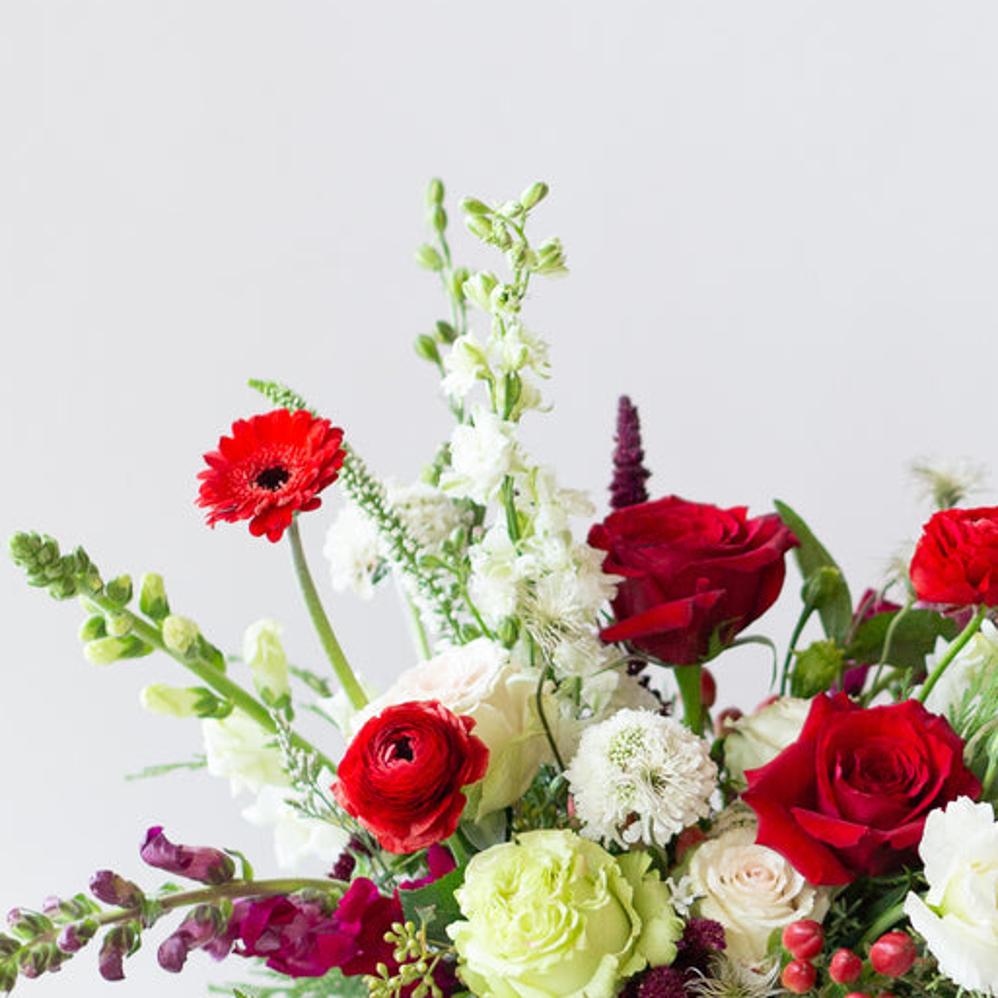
* **depth to the floral arrangement (inches):** 47
* **the red rose at <856, 786> distance to camera (inches):** 46
* **width across the red rose at <856, 786> (inches):** 3
* **estimated 3D distance, the floral arrangement at <668, 818> to the red rose at <856, 786> (inches):** 3
